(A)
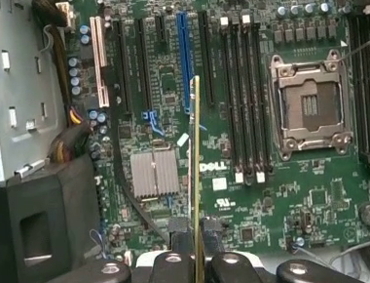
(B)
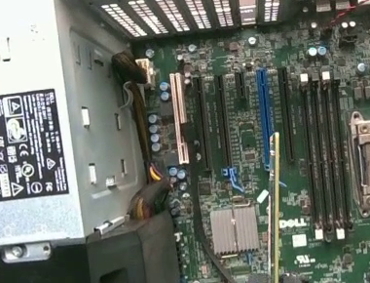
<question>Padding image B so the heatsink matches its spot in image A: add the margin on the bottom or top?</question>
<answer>Bottom.</answer>
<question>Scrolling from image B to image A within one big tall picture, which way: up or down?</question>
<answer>Down.</answer>
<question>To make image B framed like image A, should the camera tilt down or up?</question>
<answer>Down.</answer>
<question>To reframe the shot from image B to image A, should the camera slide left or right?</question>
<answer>Right.</answer>
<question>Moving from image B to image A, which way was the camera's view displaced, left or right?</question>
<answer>Right.</answer>
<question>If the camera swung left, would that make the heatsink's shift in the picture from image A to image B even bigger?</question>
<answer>Yes.</answer>
